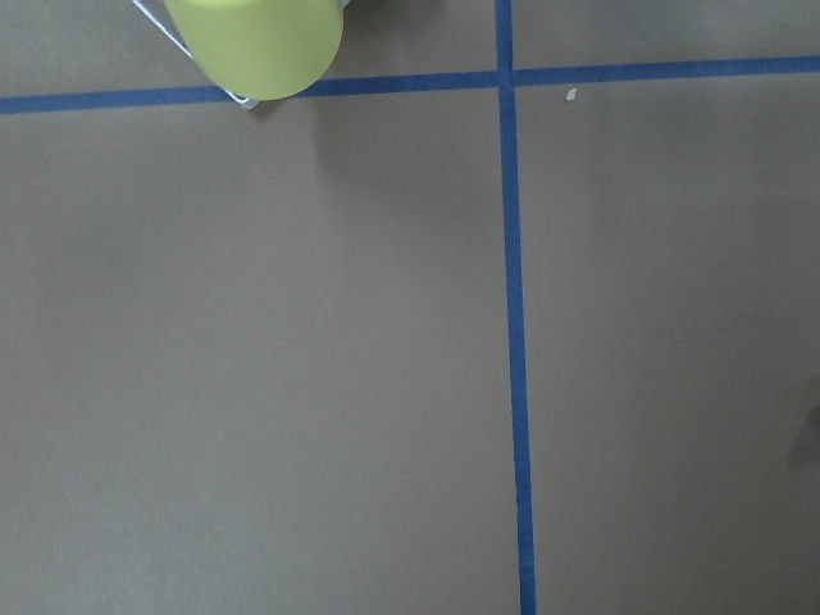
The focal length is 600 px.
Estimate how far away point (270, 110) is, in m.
0.363
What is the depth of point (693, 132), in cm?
36.7
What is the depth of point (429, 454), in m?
0.377
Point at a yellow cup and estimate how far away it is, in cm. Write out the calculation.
Location: (263, 50)
Endpoints: (188, 49), (337, 49)
Size in pixels = 337 - 188 = 149 px
Actual size: about 6.5 cm
Depth = focal length * actual size / size in pixels = 600 * 6.5 / 149 = 26.2 cm
